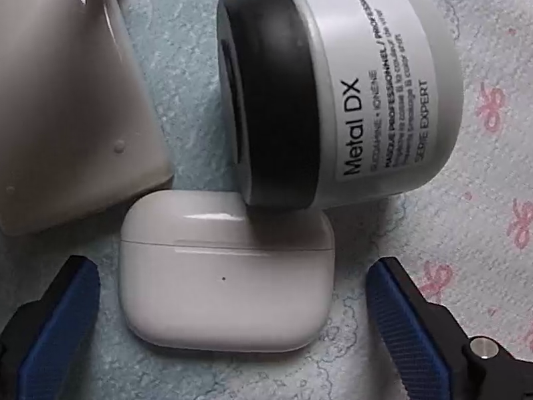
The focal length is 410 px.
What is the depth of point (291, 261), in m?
0.100
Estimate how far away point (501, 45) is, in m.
0.114
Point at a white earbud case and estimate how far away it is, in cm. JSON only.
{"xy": [212, 273], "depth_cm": 10.0}
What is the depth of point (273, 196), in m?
0.081
